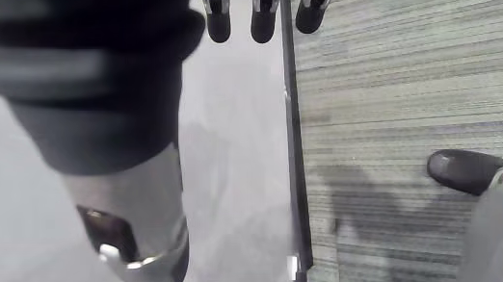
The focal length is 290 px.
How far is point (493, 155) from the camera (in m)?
0.468
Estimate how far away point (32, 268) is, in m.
0.188
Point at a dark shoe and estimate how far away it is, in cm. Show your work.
Location: (465, 171)
Endpoints: (463, 191), (473, 152)
Span in the image = √((473 − 463)² + (191 − 152)²) = 40 px
True span ≈ 6.7 cm
Distance = focal length × true span ÷ span in the image = 290 × 6.7 ÷ 40 = 48.6 cm
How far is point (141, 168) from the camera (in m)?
0.064
